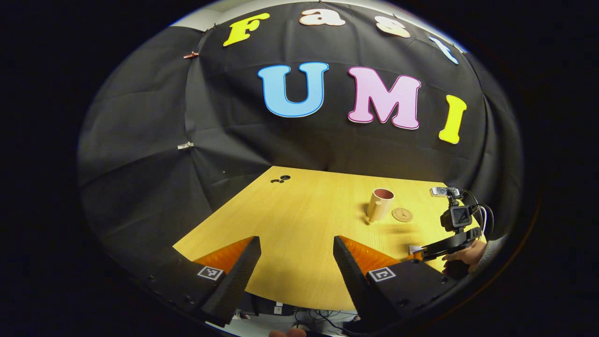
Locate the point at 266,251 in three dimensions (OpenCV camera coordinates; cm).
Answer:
(-8.6, 24.3, 34.0)

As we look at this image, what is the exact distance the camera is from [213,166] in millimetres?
724

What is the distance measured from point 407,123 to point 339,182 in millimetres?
487

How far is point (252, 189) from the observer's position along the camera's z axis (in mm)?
657

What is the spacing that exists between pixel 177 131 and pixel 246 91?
0.412 m

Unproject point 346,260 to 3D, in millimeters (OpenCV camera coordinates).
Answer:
(39, 84, 100)

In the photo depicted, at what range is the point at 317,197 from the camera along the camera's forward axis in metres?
0.603

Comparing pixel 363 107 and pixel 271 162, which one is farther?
pixel 271 162

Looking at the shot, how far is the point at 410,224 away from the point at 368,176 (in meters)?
0.422

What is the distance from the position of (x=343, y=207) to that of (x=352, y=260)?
1.513ft

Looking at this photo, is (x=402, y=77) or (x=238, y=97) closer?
(x=402, y=77)

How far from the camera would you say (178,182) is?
1.806 feet

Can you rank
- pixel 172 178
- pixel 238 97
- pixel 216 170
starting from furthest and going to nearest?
1. pixel 216 170
2. pixel 238 97
3. pixel 172 178

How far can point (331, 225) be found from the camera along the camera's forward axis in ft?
1.445

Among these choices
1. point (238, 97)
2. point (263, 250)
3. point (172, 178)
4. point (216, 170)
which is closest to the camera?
point (263, 250)

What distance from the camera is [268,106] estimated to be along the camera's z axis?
0.647m

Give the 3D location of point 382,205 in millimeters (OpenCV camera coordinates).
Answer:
(265, 122, 411)

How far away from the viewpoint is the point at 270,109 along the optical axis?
0.652 meters

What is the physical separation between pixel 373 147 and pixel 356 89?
1.067 feet

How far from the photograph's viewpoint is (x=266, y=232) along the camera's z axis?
409 mm

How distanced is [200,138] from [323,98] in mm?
637

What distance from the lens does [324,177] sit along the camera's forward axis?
77.6cm

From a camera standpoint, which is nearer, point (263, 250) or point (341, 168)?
point (263, 250)
